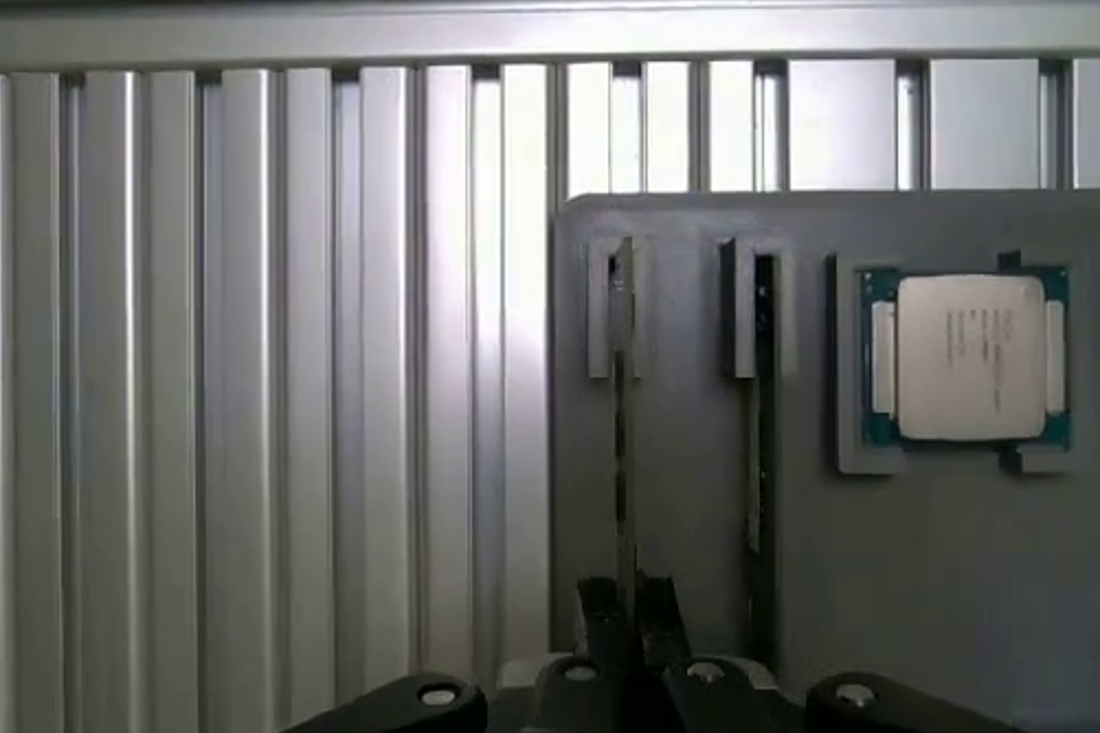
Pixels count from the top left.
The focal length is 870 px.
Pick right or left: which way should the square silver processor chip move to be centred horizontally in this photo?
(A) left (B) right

A

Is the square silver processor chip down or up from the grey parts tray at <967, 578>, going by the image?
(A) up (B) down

A

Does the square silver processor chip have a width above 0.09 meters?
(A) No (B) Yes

A

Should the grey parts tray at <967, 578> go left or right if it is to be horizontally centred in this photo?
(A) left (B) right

A

